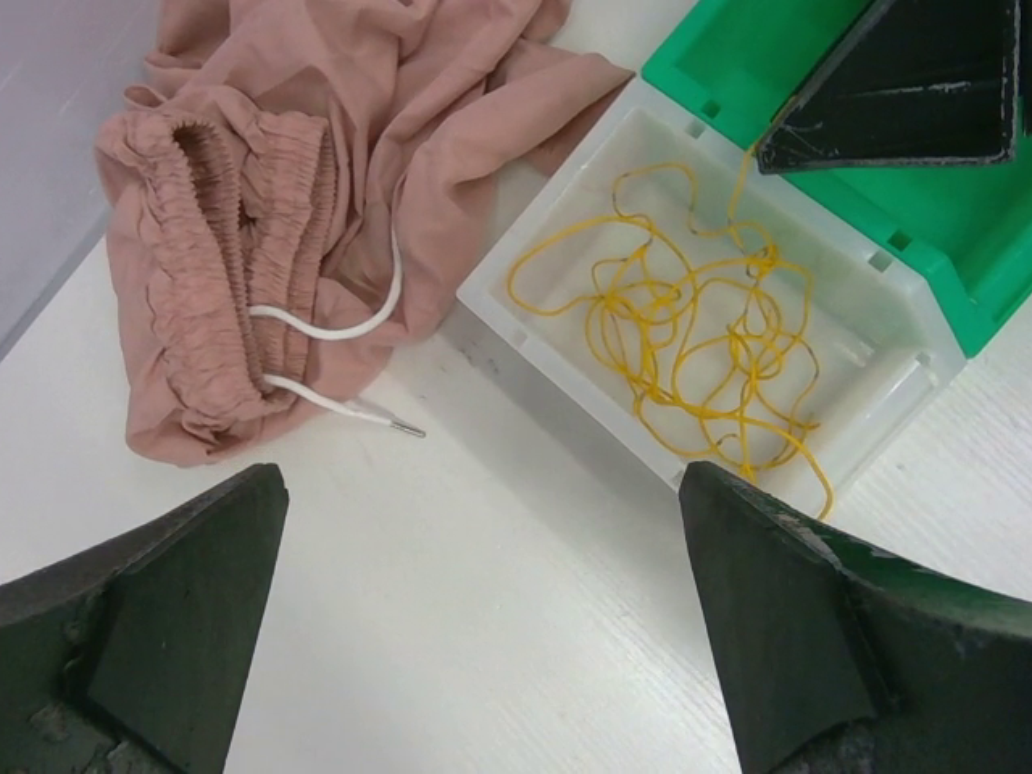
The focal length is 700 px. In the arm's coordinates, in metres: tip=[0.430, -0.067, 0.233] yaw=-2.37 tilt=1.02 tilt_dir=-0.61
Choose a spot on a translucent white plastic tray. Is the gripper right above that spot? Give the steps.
Translucent white plastic tray: at (879, 337)
Where the gripper would land: (611, 469)
Gap right in the picture ≈ 0.126 m
Gap up in the picture ≈ 0.060 m
Picture right, in the arm's axes = (cos(yaw), sin(yaw)) = (cos(-2.37), sin(-2.37)) = (-0.717, -0.697)
Picture up, in the arm's axes = (-sin(yaw), cos(yaw)) = (0.697, -0.717)
Move = gap right * picture right + gap up * picture up = 0.126 * (-0.717, -0.697) + 0.060 * (0.697, -0.717) = (-0.049, -0.131) m
Goal = tip + move = (0.430, -0.067) + (-0.049, -0.131) = (0.381, -0.198) m
Length of the move = sqrt((-0.049)^2 + (-0.131)^2) = 0.140 m
Lined up (within 0.02 m)? 0.140 >= 0.02, so no
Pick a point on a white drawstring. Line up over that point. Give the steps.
White drawstring: at (258, 310)
Where the gripper would land: (611, 469)
Gap right in the picture ≈ -0.168 m
Gap up in the picture ≈ 0.081 m
Picture right, in the arm's axes = (cos(yaw), sin(yaw)) = (cos(-2.37), sin(-2.37)) = (-0.717, -0.697)
Picture up, in the arm's axes = (-sin(yaw), cos(yaw)) = (0.697, -0.717)
Move = gap right * picture right + gap up * picture up = -0.168 * (-0.717, -0.697) + 0.081 * (0.697, -0.717) = (0.177, 0.059) m
Goal = tip + move = (0.430, -0.067) + (0.177, 0.059) = (0.607, -0.008) m
Length of the move = sqrt(0.177^2 + 0.059^2) = 0.187 m
Lined up to begin with (within 0.02 m)? 0.187 >= 0.02, so no
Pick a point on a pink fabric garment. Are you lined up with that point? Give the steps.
Pink fabric garment: at (329, 120)
Where the gripper would land: (611, 469)
Gap right in the picture ≈ -0.129 m
Gap up in the picture ≈ 0.177 m
Picture right, in the arm's axes = (cos(yaw), sin(yaw)) = (cos(-2.37), sin(-2.37)) = (-0.717, -0.697)
Picture up, in the arm's axes = (-sin(yaw), cos(yaw)) = (0.697, -0.717)
Move = gap right * picture right + gap up * picture up = -0.129 * (-0.717, -0.697) + 0.177 * (0.697, -0.717) = (0.216, -0.037) m
Goal = tip + move = (0.430, -0.067) + (0.216, -0.037) = (0.646, -0.104) m
Length of the move = sqrt(0.216^2 + (-0.037)^2) = 0.219 m
Lined up (within 0.02 m)? 0.219 >= 0.02, so no
